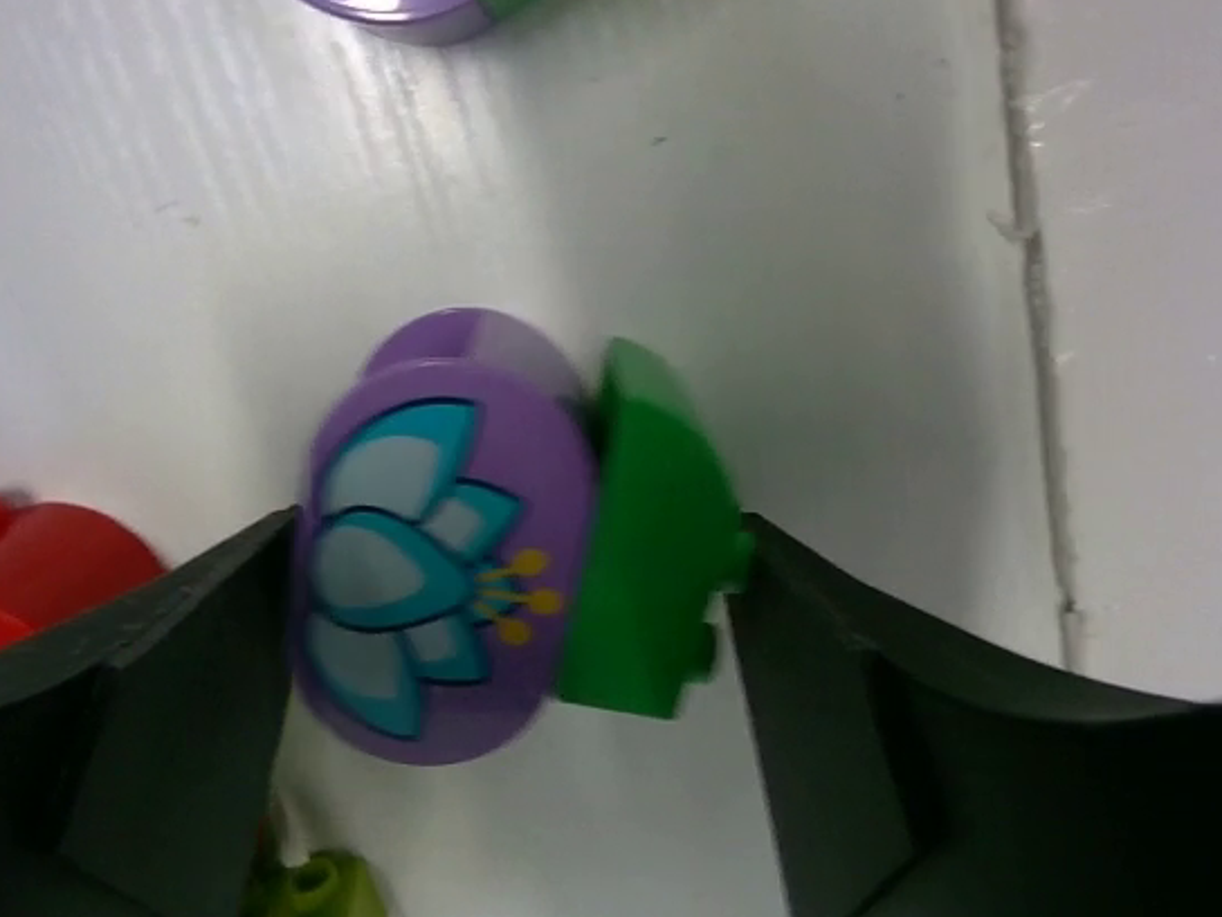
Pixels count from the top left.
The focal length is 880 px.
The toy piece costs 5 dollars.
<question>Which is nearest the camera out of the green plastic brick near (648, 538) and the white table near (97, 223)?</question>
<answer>The green plastic brick</answer>
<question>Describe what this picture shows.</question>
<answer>Two dark gripper fingers are around a purple and green toy piece with a teal flower design, above a white surface with other colourful pieces nearby.</answer>
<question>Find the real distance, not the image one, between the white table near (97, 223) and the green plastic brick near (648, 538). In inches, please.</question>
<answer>3.8 inches</answer>
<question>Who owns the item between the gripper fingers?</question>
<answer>The photo can't tell.</answer>
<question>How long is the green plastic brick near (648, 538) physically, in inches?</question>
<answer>1.8 inches</answer>
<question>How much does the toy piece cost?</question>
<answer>5 dollars.</answer>
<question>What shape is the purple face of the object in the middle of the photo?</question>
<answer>It is a rounded oval.</answer>
